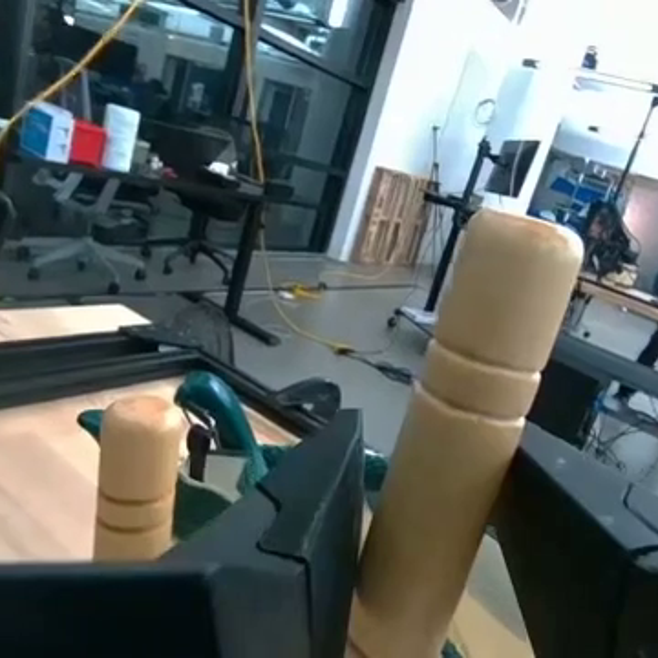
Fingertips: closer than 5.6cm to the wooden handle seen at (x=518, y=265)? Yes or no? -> yes
